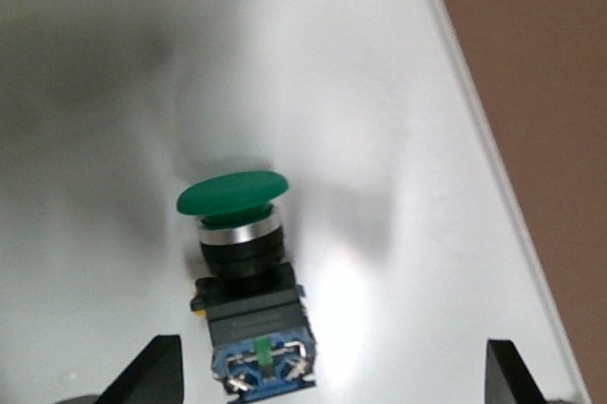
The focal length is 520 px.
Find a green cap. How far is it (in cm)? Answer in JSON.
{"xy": [234, 200], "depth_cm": 20.9}
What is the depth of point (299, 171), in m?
0.244
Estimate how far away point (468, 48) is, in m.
0.291
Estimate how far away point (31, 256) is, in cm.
22.3
